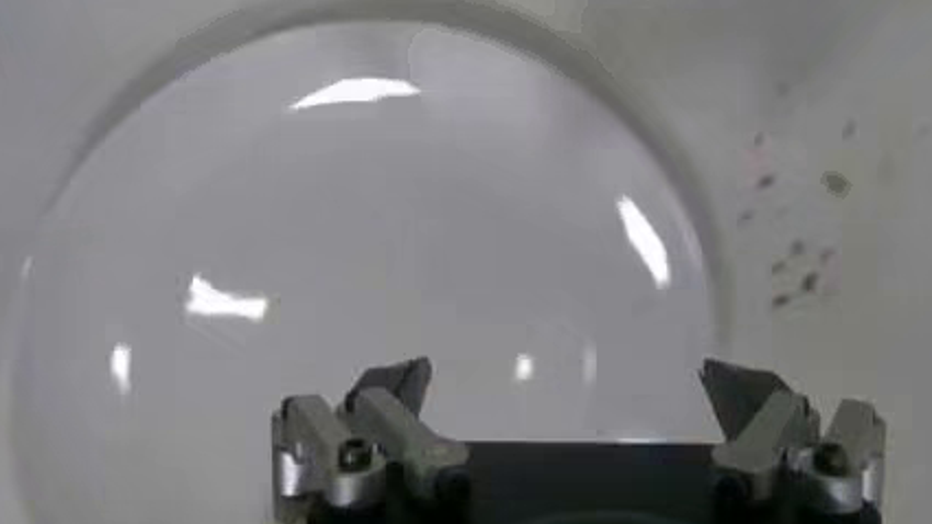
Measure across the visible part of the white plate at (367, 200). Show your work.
Actual size ≈ 31.5 cm
Edge pixels: (15, 403), (667, 175)
Apparent size = √((667 - 15)² + (403 - 175)²) = 691 px
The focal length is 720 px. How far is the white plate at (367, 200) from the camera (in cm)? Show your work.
Depth = focal length × actual size / apparent size = 720 × 31.5 / 691 = 32.8 cm
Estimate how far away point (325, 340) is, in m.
0.34
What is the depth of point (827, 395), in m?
0.38
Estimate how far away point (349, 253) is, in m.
0.34
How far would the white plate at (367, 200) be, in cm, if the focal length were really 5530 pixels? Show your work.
Depth = focal length × actual size / apparent size = 5530 × 31.5 / 691 = 252.1 cm
